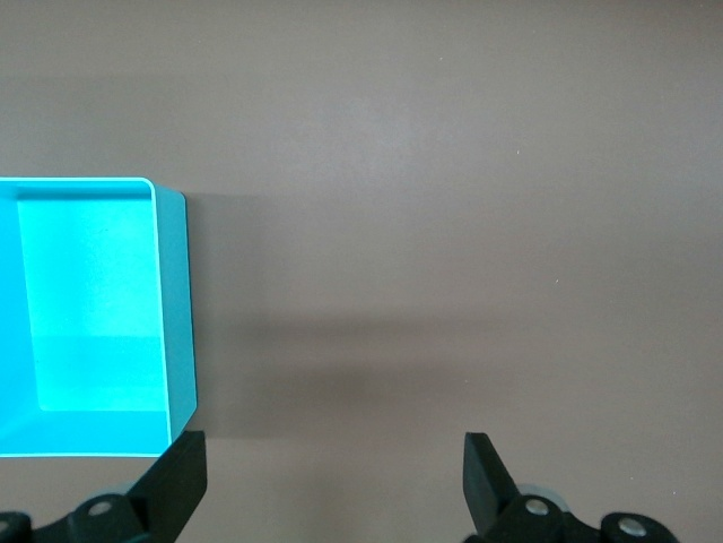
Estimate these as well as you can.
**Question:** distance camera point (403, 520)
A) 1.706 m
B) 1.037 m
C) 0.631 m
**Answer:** C

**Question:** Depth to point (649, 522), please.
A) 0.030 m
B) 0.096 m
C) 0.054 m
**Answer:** B

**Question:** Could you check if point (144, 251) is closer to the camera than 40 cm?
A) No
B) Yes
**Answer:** A

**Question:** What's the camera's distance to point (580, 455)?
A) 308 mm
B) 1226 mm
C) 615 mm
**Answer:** C

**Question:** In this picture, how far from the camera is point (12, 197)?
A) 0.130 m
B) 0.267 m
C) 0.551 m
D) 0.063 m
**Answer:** C

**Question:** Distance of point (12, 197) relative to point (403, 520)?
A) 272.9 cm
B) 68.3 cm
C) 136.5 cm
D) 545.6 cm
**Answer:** B

